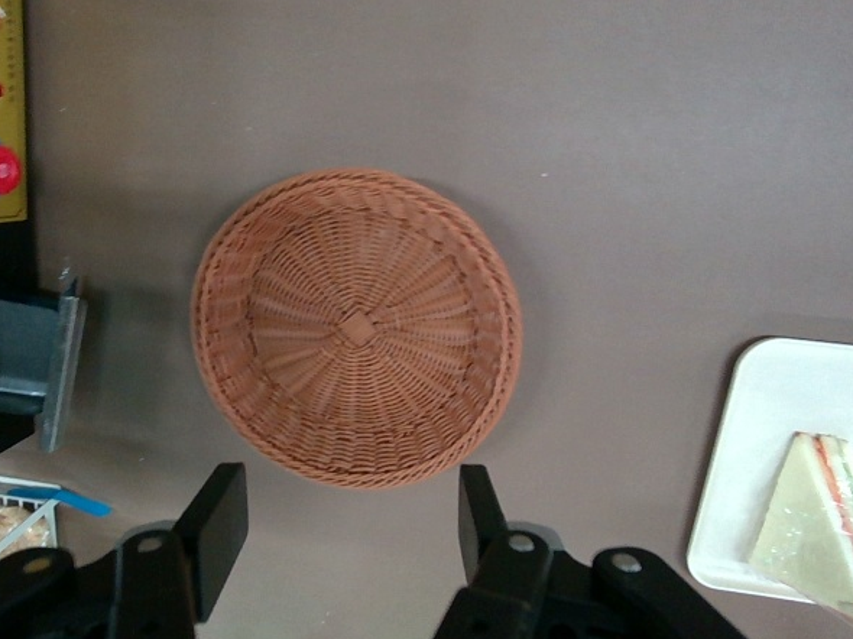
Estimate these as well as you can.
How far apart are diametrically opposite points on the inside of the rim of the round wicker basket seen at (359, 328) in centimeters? 27.4 centimeters.
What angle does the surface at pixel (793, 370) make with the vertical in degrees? 89 deg.
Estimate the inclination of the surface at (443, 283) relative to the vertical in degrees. 89 deg.
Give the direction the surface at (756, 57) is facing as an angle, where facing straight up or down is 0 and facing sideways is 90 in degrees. 0 deg.
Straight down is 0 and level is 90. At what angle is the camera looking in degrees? 17 deg.
